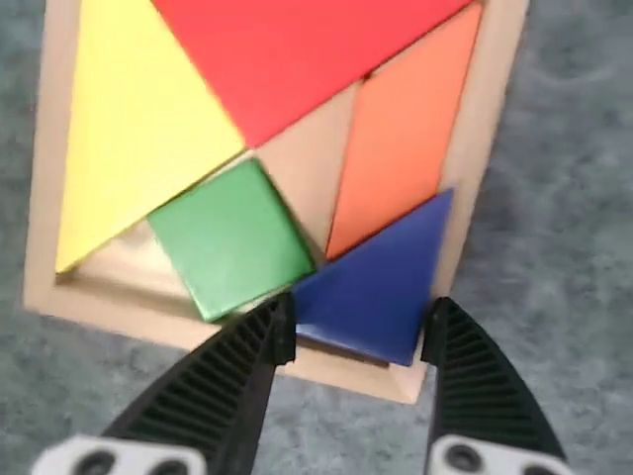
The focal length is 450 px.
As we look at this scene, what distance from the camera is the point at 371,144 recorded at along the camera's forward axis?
12.7cm

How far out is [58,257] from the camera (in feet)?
0.471

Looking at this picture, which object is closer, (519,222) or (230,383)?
(230,383)

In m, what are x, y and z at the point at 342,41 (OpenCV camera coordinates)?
(0.008, -0.051, 0.121)

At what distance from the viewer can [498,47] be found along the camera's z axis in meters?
0.119

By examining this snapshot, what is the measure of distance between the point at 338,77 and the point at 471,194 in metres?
0.049

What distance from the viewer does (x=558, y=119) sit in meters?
0.127

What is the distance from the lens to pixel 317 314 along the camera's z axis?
130 millimetres

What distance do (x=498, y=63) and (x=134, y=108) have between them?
0.336 feet

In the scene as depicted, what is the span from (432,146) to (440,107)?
11mm

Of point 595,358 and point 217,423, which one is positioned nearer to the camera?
point 217,423

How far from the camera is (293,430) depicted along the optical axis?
0.504 ft

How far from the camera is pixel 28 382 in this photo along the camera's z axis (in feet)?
0.534

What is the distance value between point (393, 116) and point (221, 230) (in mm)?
60

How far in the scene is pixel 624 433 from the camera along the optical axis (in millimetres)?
139

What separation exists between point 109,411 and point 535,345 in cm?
14.5

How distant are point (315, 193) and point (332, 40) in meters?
0.042

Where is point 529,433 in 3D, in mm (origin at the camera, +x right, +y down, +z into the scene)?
(39, 36, 80)

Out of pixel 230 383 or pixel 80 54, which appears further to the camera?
pixel 80 54

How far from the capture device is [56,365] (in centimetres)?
16.0

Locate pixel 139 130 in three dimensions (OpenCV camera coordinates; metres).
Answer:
(-0.051, -0.030, 0.133)
